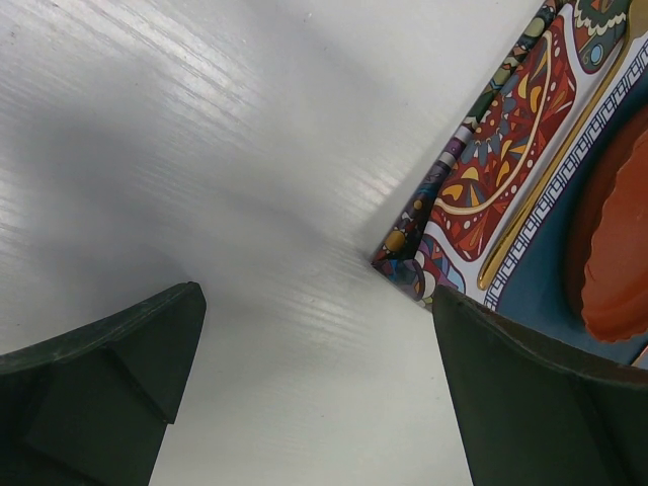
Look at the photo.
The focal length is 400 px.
Q1. Range to the spot at (x=412, y=171)?
A1. 17.5 cm

Q2. Range to the spot at (x=449, y=70)?
A2. 16.6 cm

Q3. Range to the spot at (x=32, y=382)?
A3. 6.7 cm

Q4. Range to the spot at (x=162, y=201)?
A4. 13.5 cm

Q5. Range to the spot at (x=549, y=232)?
A5. 22.0 cm

